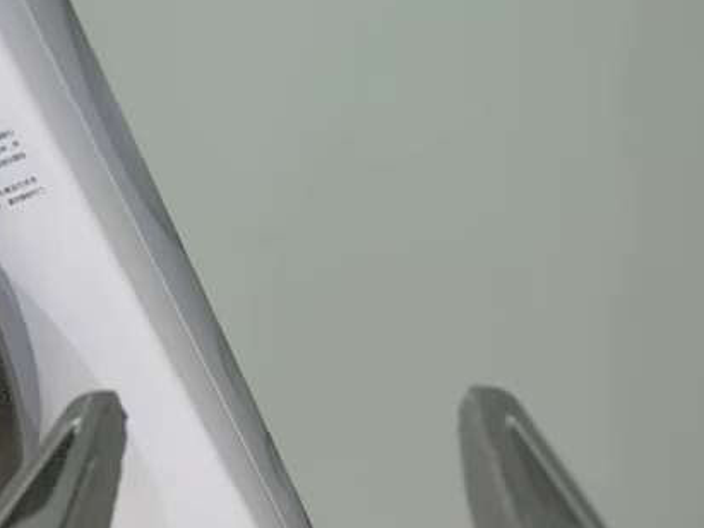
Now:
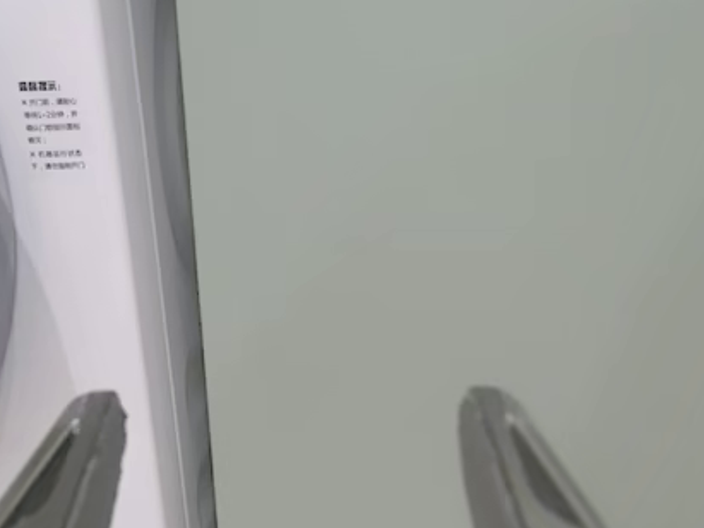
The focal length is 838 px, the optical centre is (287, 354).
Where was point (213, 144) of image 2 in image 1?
[157, 127]
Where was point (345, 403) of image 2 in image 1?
[372, 331]
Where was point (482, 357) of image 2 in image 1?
[489, 242]
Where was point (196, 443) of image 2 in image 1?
[247, 414]
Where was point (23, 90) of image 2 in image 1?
out of view
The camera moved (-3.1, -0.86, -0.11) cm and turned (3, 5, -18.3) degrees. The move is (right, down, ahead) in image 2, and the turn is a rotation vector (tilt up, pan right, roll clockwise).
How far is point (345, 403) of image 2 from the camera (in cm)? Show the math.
In image 1: (372, 331)
Lens distortion: small
With the camera's turn undone = (372, 331) rotated by (-3, -5, 18.3) degrees = (296, 390)
Shift in x = 296 - 345 = -49 px
Pixels from centre = 296 - 287 = 9 px
Depth = (focal length × move right - pixels from centre × move ahead) / shift = (838 × (-3.1) - 9 × (-0.11)) / (-49) = (-2597.8 - (-0.99)) / (-49) = -2596.81 / (-49) = 53.0 cm
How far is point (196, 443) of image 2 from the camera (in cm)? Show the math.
In image 1: (247, 414)
Lens distortion: small
With the camera's turn undone = (247, 414) rotated by (-3, -5, 18.3) degrees = (150, 431)
Shift in x = 150 - 196 = -46 px
Pixels from centre = 150 - 287 = -137 px
Depth = (focal length × move right - pixels from centre × move ahead) / shift = (838 × (-3.1) - (-137) × (-0.11)) / (-46) = (-2597.8 - 15.07) / (-46) = -2612.87 / (-46) = 56.8 cm
